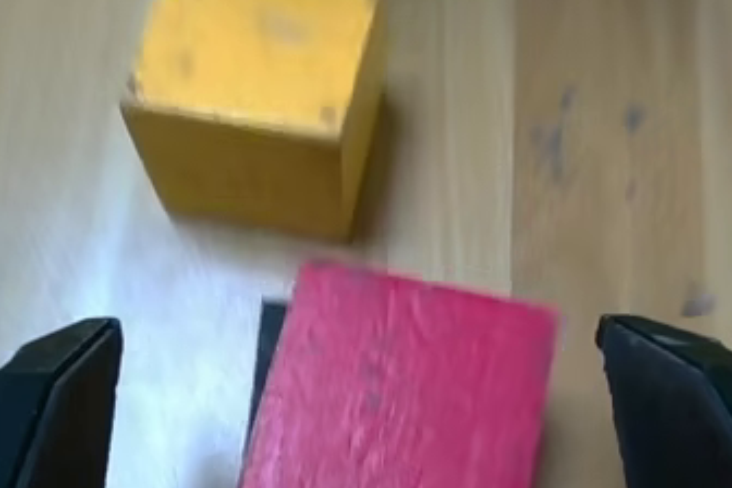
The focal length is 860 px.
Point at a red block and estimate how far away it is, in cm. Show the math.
Position in the image: (397, 425)
Endpoints: (265, 398), (536, 455)
Span in pixels = sqrt((536 - 265)^2 + (455 - 398)^2) = 277 px
True span: about 3.9 cm
Distance = focal length * true span / span in pixels = 860 * 3.9 / 277 = 12.1 cm
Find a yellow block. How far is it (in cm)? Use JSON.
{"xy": [251, 103], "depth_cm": 14.7}
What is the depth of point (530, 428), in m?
0.12
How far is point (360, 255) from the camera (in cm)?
17.7
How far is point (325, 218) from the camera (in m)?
0.17
